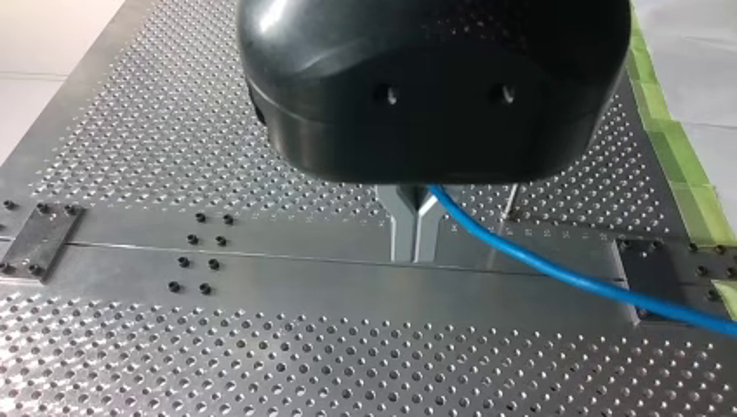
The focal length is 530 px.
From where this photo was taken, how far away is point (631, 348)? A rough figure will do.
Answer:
19 in, roughly.
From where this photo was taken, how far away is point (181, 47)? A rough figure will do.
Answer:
31 in, roughly.
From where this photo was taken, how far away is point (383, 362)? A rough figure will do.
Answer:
19 in, roughly.
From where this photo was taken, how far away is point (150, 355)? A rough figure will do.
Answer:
19 in, roughly.
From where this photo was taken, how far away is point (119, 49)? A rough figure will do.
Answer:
31 in, roughly.
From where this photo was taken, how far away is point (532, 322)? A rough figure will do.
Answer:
20 in, roughly.
